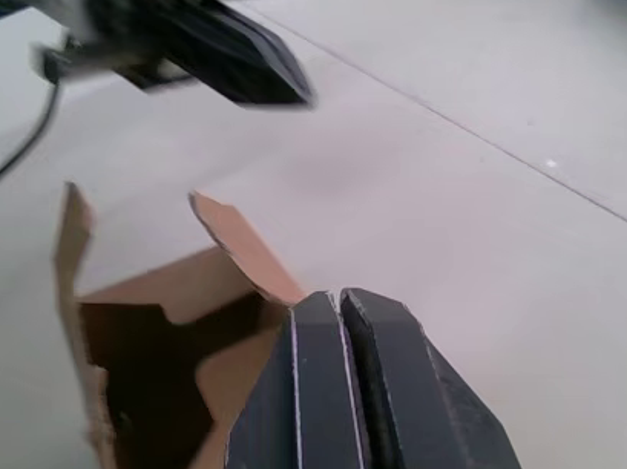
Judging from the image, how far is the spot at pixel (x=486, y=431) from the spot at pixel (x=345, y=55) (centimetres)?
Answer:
43.4
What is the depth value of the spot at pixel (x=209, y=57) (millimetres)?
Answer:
236
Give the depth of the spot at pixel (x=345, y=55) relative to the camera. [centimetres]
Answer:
46.9
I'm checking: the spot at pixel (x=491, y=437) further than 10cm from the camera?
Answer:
no
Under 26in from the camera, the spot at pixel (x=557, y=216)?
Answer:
yes
